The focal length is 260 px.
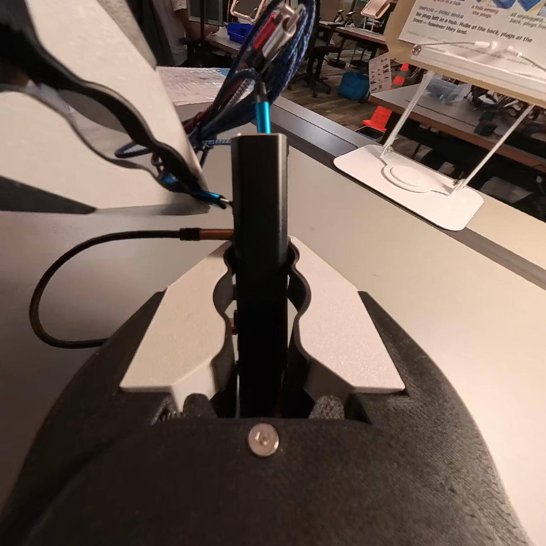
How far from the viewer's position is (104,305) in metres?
0.214

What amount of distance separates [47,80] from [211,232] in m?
0.083

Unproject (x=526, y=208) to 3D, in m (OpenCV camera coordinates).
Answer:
(1.658, -0.430, 1.739)

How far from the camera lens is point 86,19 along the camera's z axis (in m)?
0.077

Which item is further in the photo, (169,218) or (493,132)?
(493,132)

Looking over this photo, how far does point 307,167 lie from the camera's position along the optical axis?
1.398 feet

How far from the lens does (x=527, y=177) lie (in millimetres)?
1235

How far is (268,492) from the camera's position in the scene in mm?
46

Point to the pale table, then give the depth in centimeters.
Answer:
(422,304), 27.8 centimeters

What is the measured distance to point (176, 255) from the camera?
0.262 m

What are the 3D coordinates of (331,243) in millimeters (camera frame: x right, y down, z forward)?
(70, -36, 315)

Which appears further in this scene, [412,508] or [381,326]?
[381,326]

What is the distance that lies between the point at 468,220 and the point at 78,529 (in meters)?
0.491

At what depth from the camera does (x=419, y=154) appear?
2767 millimetres

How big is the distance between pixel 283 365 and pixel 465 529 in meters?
0.084

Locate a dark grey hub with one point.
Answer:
[260, 220]

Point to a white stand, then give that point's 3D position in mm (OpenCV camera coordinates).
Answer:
[412,184], at (228, -147, 427)

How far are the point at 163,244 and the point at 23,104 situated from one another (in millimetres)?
202

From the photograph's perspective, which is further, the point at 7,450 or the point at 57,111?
the point at 7,450

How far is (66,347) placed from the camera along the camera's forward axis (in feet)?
0.613
